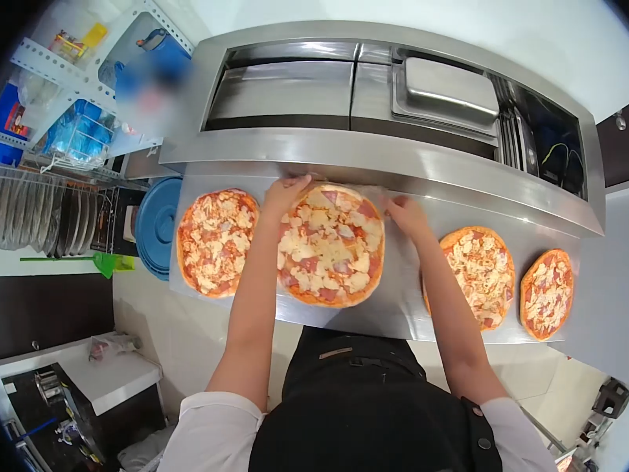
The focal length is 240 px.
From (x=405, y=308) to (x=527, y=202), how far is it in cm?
38.8

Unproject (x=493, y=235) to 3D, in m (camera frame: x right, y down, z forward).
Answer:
(0.397, -0.008, 0.430)

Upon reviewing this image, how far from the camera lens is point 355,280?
0.479m

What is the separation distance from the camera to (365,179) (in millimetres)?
483

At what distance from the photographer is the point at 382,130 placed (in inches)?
19.38

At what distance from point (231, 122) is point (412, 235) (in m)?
0.489

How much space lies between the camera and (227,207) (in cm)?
54.1

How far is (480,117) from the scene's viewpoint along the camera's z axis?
0.387 metres

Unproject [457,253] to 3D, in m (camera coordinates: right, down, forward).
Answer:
(0.305, 0.035, 0.450)

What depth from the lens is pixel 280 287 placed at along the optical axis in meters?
0.494

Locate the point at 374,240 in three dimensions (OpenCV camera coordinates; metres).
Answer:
(0.121, 0.008, 0.481)

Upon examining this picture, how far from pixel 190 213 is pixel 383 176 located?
467 millimetres

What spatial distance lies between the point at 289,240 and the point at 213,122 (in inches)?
14.78

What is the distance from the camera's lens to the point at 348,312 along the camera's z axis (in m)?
0.502

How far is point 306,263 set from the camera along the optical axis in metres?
0.499

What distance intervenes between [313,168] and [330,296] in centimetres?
26.0

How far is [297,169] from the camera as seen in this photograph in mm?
478
